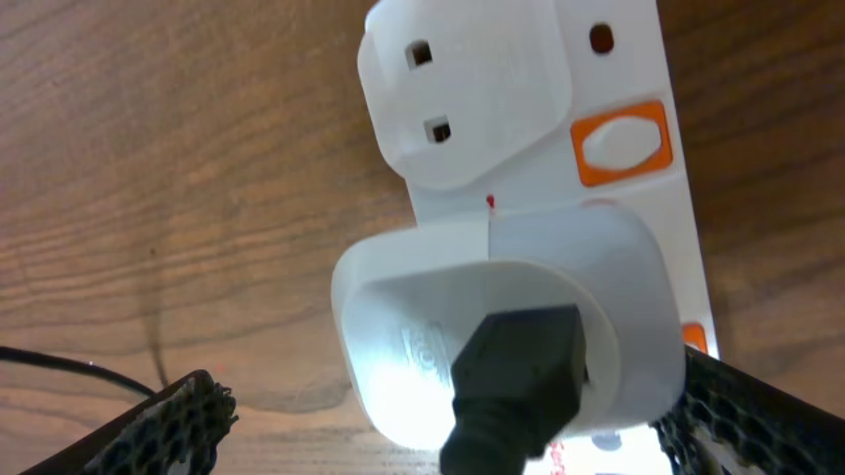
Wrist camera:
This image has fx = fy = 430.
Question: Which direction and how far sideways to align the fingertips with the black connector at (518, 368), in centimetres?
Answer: 1.3 right

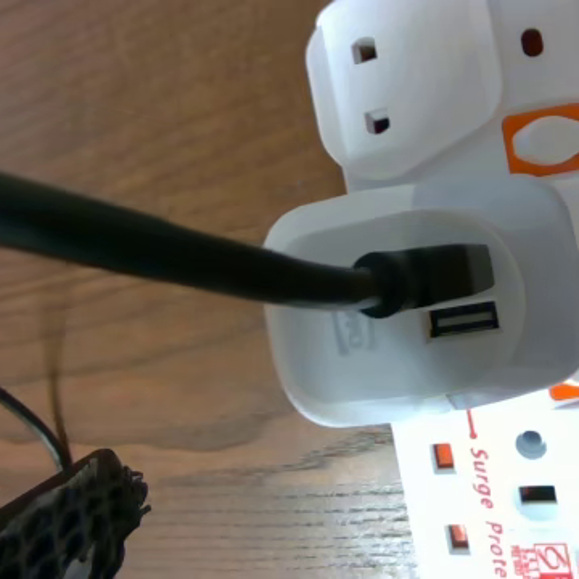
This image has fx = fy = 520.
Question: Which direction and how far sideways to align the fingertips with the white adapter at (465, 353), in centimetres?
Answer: 1.8 right

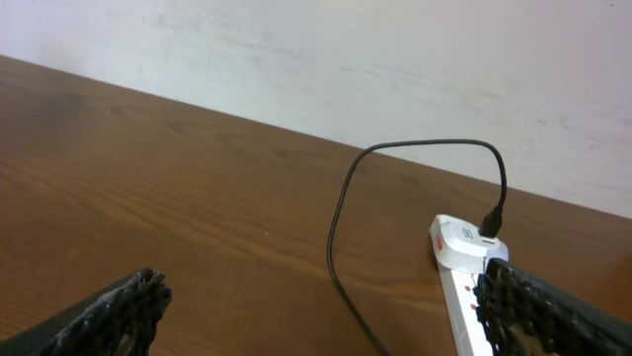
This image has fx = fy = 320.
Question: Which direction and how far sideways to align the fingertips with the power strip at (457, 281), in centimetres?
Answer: 14.6 right

